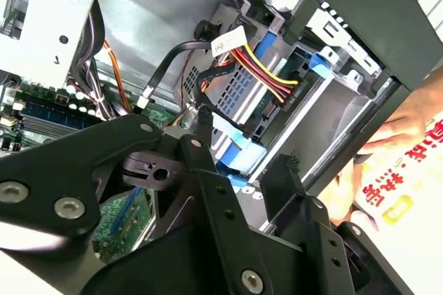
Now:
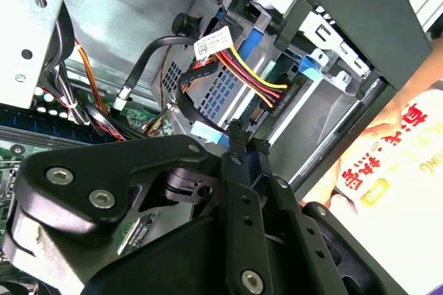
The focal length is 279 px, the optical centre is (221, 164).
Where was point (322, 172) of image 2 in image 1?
[335, 171]
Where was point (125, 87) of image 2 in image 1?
[148, 87]
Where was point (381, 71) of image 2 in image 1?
[393, 71]
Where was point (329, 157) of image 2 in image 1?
[342, 156]
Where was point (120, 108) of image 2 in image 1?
[142, 106]
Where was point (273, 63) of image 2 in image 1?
[285, 60]
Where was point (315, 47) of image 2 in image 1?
[324, 44]
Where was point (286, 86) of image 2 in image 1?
[296, 82]
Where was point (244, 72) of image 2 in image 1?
[257, 68]
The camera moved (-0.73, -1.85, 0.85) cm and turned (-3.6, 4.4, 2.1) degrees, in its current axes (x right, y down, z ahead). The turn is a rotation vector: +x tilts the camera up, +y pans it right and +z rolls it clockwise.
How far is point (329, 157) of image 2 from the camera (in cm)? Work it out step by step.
In image 1: (342, 156)
Lens distortion: small
Corrected for the turn = (342, 156) rotated by (3.6, -4.4, -2.1) degrees = (317, 135)
Shift in y = 135 - 157 = -22 px
Pixels from centre = 135 - 164 = -29 px
Depth = (focal length * move down - pixels from centre * move ahead) / shift = (279 * (-1.85) - (-29) * 0.85) / (-22) = (-516.15 - (-24.65)) / (-22) = -491.5 / (-22) = 22.3 cm
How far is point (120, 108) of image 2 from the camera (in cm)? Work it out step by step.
In image 1: (142, 106)
Lens distortion: small
Corrected for the turn = (142, 106) rotated by (3.6, -4.4, -2.1) degrees = (114, 89)
Shift in y = 89 - 108 = -19 px
Pixels from centre = 89 - 164 = -75 px
Depth = (focal length * move down - pixels from centre * move ahead) / shift = (279 * (-1.85) - (-75) * 0.85) / (-19) = (-516.15 - (-63.75)) / (-19) = -452.4 / (-19) = 23.8 cm
